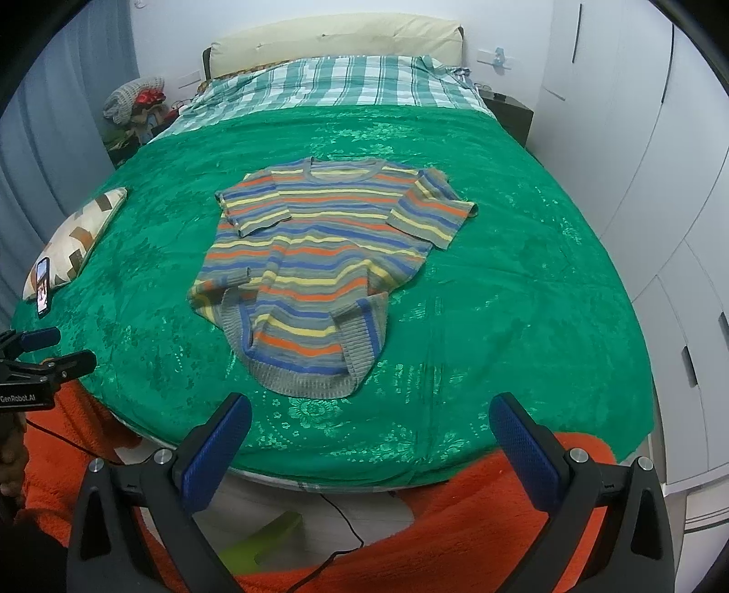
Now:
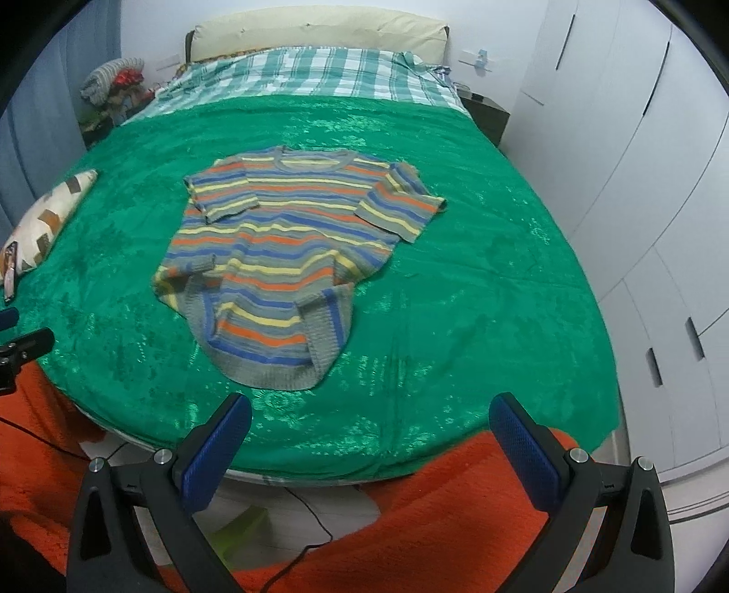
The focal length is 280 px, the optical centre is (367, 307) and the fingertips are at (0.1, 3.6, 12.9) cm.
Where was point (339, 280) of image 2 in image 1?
[373, 289]
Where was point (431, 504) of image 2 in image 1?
[464, 511]
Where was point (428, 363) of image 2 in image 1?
[464, 369]
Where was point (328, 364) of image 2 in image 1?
[364, 372]
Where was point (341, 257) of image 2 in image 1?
[374, 267]
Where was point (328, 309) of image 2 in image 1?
[364, 319]
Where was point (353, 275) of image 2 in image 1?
[387, 284]
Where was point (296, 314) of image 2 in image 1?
[332, 324]
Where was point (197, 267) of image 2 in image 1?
[233, 281]
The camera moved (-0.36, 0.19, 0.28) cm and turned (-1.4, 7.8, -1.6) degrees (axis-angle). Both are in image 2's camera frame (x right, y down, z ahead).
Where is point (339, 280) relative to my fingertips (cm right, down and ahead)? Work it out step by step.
Same point in image 1: (373, 289)
Lens distortion: small
With the camera's turn undone = (373, 289) rotated by (1.4, -7.8, 1.6) degrees = (335, 282)
Shift in x = 335 - 339 = -4 px, too small to triangulate
Depth ≈ 33.3 cm
Right of the camera = (x - centre x) * depth / focal length = (339 - 367) * 33.3 / 280 = -3.3 cm
Down from the camera = (y - centre y) * depth / focal length = (280 - 307) * 33.3 / 280 = -3.2 cm
From the fingertips = (right, down, depth) - fingertips = (-3.3, -3.2, 33.3) - (0.1, 3.6, 12.9) = (-3.4, -6.8, 20.4) cm
Between the fingers? no
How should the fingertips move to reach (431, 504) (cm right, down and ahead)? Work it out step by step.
Same point in image 1: (464, 511)
Lens distortion: too large to triangulate
Depth ≈ 21.1 cm
Right of the camera ≈ 6.0 cm
Down from the camera ≈ 18.5 cm
From the fingertips = (right, down, depth) - fingertips = (6.0, 18.5, 21.1) - (0.1, 3.6, 12.9) = (5.9, 14.9, 8.2) cm
Between the fingers? no
